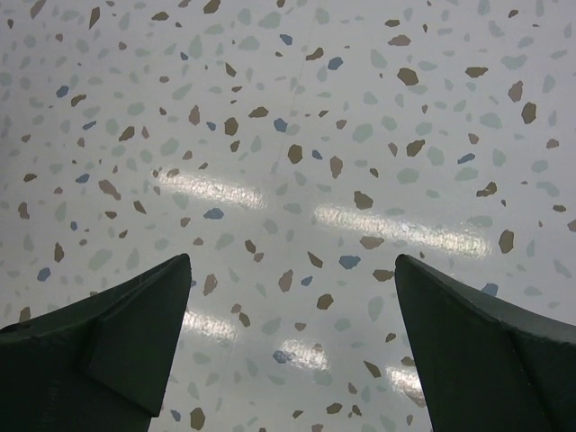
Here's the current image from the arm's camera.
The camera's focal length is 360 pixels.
Prompt: How far is the spot at pixel (460, 85) from me, looking through this camera?
A: 327 millimetres B: 143 millimetres C: 216 millimetres
Response: A

Prompt: How far off is the spot at pixel (207, 154) from the spot at pixel (460, 85)?
A: 140 millimetres B: 249 millimetres C: 444 millimetres
Response: B

Prompt: What is the Euclidean distance between the spot at pixel (462, 53) and the spot at pixel (456, 118)?
A: 100 millimetres B: 65 millimetres C: 153 millimetres D: 236 millimetres
Response: B

Prompt: Let me know the depth of the spot at pixel (456, 118).
A: 323 millimetres B: 505 millimetres
Response: A

Prompt: I'm wondering how far the spot at pixel (124, 218) is from the spot at pixel (498, 205).
A: 171 millimetres B: 351 millimetres
Response: B

Prompt: How far from the camera would you say the spot at pixel (124, 218) is?
A: 725 millimetres B: 351 millimetres
Response: B

Prompt: Give the depth of the spot at pixel (277, 225) relative to the camera.
A: 331 millimetres B: 667 millimetres
Response: A

Prompt: Guess how far the spot at pixel (462, 53) is from the lens.
A: 79 millimetres B: 162 millimetres C: 674 millimetres D: 331 millimetres
Response: D

